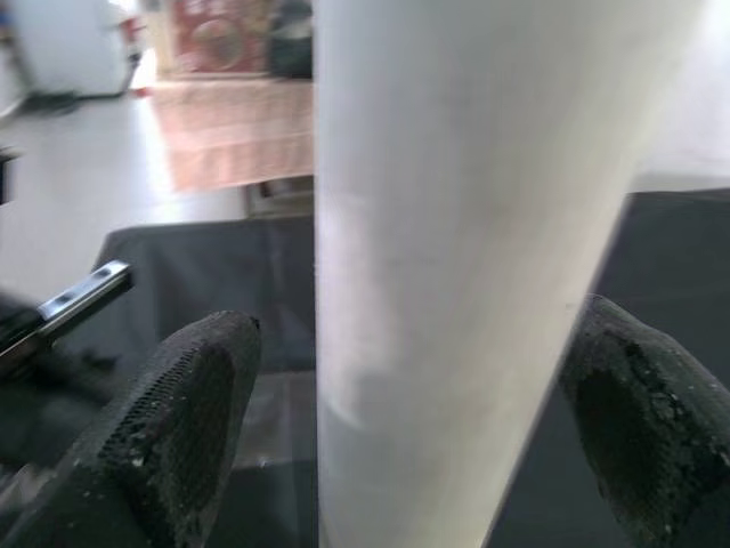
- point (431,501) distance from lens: 7.5 cm
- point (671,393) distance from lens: 6.4 cm
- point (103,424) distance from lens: 6.2 cm
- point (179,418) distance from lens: 6.5 cm
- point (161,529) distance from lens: 6.1 cm
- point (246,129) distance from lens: 100.9 cm
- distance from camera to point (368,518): 7.7 cm
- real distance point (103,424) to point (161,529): 1.6 cm
